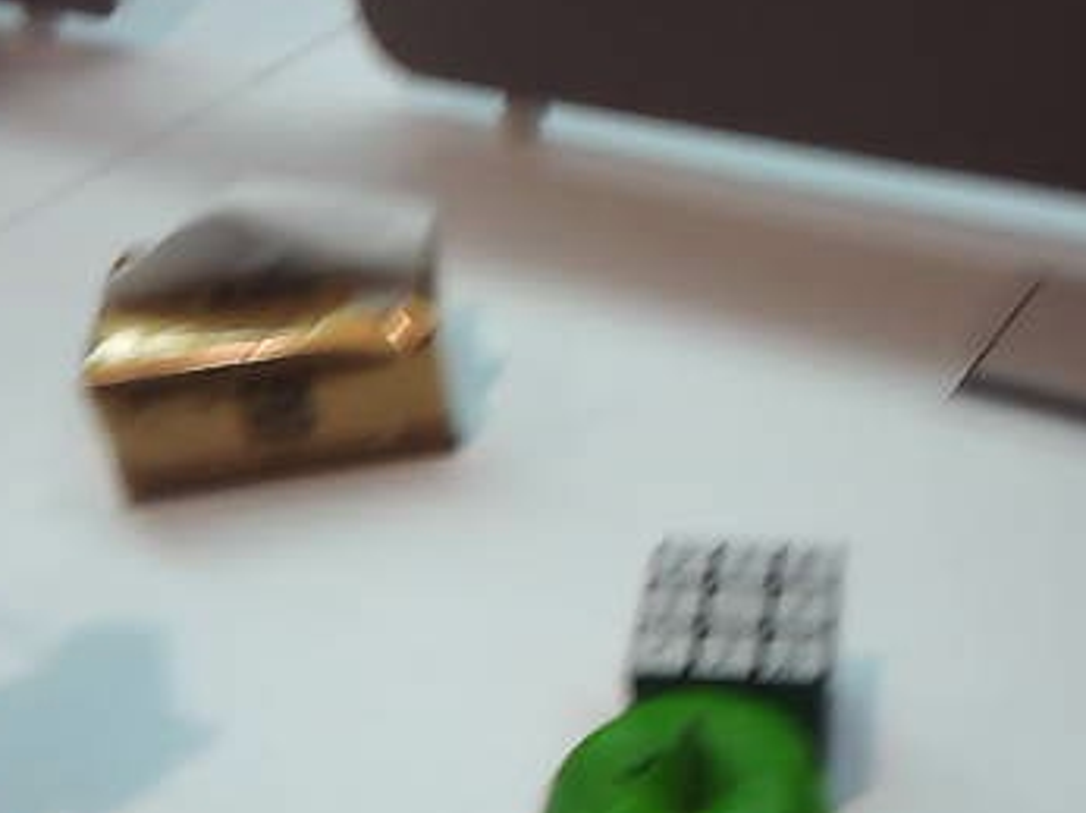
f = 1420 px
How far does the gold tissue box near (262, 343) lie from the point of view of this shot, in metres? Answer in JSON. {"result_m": 0.545}
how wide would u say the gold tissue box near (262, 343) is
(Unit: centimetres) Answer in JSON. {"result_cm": 13.3}
